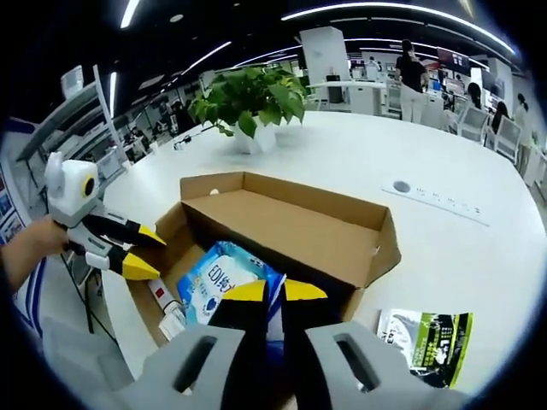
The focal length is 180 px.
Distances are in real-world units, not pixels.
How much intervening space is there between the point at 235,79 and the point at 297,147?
0.934 ft

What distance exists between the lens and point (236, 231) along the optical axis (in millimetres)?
198

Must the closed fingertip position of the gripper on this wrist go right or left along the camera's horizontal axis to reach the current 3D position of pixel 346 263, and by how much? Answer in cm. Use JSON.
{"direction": "right", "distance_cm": 5.7}

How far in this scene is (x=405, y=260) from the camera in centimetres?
20.0

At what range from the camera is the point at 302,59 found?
13.852ft

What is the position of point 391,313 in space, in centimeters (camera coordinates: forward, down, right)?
(15.2, 13.6, 14.1)

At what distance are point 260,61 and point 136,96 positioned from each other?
4.389 metres

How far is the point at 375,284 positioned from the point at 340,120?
28.03 inches

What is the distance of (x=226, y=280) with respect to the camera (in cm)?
16.2

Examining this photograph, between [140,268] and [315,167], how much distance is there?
41.4 cm

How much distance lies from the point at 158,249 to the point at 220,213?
13.7 cm

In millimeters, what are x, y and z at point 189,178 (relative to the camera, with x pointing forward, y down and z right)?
(287, -40, -148)

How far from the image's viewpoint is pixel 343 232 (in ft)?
0.744

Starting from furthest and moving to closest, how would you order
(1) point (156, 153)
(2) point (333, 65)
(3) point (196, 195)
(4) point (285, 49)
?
(4) point (285, 49) → (2) point (333, 65) → (1) point (156, 153) → (3) point (196, 195)

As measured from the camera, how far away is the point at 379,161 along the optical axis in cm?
40.3

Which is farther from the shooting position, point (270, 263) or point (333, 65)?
point (333, 65)

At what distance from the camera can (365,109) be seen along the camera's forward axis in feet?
7.712

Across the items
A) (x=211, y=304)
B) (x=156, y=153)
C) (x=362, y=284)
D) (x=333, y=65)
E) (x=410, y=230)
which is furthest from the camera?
(x=333, y=65)

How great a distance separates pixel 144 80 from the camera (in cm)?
357.2

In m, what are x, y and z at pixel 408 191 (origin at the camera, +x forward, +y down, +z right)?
(0.298, -0.021, 0.280)

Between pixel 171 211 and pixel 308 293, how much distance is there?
26.1cm

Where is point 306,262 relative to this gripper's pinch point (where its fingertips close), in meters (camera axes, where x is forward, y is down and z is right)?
(0.023, -0.002, 0.017)

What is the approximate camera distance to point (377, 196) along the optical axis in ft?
1.024

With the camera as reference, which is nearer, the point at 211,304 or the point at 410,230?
the point at 211,304

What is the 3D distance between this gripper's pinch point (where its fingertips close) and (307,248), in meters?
0.054

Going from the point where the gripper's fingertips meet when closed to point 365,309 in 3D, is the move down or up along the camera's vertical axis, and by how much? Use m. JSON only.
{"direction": "down", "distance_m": 0.076}

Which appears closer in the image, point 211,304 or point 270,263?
point 211,304
